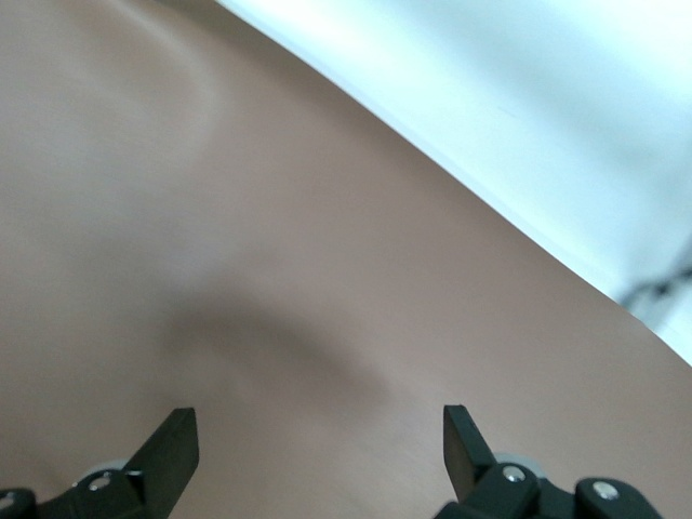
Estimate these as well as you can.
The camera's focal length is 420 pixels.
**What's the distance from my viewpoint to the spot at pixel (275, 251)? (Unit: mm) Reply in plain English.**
The spot at pixel (275, 251) lies at roughly 286 mm from the camera.

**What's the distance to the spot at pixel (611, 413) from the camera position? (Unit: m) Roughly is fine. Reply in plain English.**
The camera is separated from the spot at pixel (611, 413) by 0.27 m.

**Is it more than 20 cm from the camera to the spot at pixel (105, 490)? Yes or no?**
no

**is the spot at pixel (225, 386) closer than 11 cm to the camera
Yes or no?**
no

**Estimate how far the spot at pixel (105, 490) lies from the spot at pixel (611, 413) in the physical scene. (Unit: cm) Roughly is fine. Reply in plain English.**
distance from the spot at pixel (611, 413) to the spot at pixel (105, 490) is roughly 29 cm

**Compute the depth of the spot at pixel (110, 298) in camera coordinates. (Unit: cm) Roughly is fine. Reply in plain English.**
The camera sees the spot at pixel (110, 298) at a depth of 27 cm.

